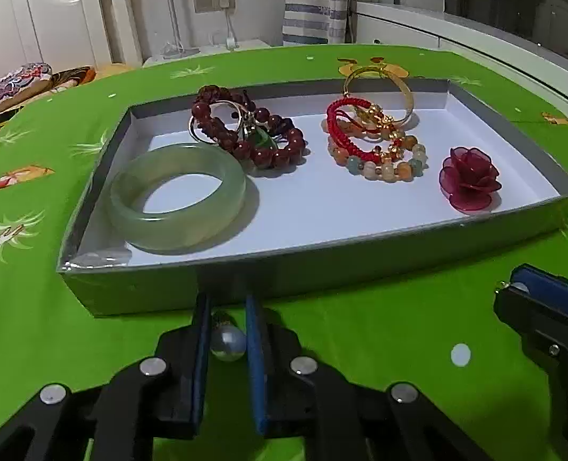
**Which is further into the scene, the point at x=351, y=397 or the point at x=420, y=358? Use a full sentence.**
For the point at x=351, y=397 versus the point at x=420, y=358, the deeper object is the point at x=420, y=358.

**Which is further into the scene, the point at x=329, y=71 or the point at x=229, y=446? Use a full sentence.**
For the point at x=329, y=71 versus the point at x=229, y=446, the deeper object is the point at x=329, y=71.

**Which is further into the scene, the point at x=458, y=209 or the point at x=437, y=20? Use a full sentence.**
For the point at x=458, y=209 versus the point at x=437, y=20, the deeper object is the point at x=437, y=20.

**Estimate the camera's range to the point at x=59, y=374. Round it. Use a full sentence.**
In camera coordinates, the point at x=59, y=374 has a depth of 4 inches.

**If I drew a straight line from the point at x=351, y=397 to the point at x=458, y=209, how long would it be? Round it. Use a full sentence.**
The real-world distance between the point at x=351, y=397 and the point at x=458, y=209 is approximately 6 inches.

